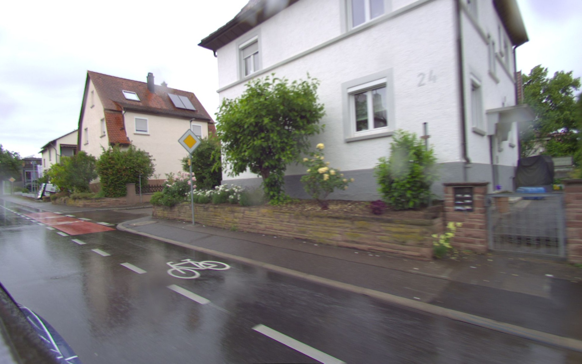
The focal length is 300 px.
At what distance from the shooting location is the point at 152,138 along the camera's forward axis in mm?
25193

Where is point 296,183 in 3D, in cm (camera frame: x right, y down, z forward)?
(33, 8, 980)

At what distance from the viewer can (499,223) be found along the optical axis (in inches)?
203

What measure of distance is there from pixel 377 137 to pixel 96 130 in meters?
25.5

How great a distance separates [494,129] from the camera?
879cm

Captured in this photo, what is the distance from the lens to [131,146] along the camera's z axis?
23920 mm

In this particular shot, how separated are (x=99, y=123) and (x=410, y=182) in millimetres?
26404

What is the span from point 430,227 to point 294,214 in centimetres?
305

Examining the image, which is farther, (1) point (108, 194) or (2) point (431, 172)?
(1) point (108, 194)

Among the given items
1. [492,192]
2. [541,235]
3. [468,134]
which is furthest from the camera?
[468,134]

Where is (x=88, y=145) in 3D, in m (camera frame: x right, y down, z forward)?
(-17.78, -3.14, 27.18)

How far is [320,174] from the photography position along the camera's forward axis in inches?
297

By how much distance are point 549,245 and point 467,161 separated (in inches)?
82.0

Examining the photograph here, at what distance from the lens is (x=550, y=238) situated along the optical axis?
5.07 meters

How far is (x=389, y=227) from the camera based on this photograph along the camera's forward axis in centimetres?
547

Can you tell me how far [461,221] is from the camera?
540 centimetres

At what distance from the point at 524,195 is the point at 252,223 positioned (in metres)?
5.81

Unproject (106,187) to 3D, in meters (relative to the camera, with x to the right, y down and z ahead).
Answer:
(-11.88, 0.42, 19.92)

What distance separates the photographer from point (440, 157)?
236 inches

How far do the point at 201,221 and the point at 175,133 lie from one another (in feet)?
62.1

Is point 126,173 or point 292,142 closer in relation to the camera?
point 292,142

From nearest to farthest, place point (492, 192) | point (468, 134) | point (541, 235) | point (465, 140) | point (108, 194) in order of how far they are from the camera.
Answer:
1. point (492, 192)
2. point (541, 235)
3. point (465, 140)
4. point (468, 134)
5. point (108, 194)
